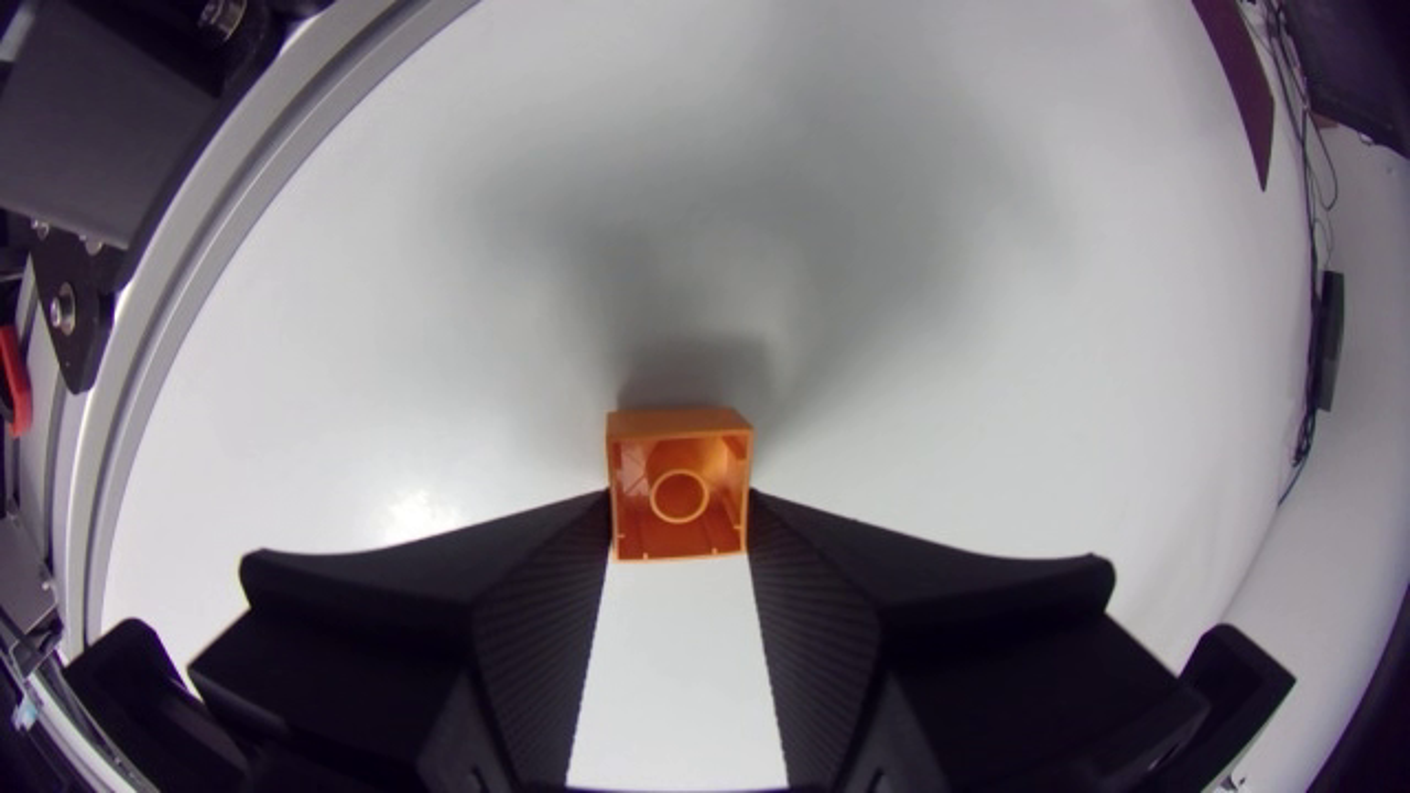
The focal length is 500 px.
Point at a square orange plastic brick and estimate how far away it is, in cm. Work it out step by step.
Position in the image: (677, 450)
Endpoints: (612, 486), (748, 481)
Span in pixels = √((748 − 612)² + (486 − 481)²) = 136 px
Actual span ≈ 3.1 cm
Distance = focal length × actual span / span in pixels = 500 × 3.1 / 136 = 11.4 cm
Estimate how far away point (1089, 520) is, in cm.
16.7
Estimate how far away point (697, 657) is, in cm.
14.4
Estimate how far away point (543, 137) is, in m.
0.109
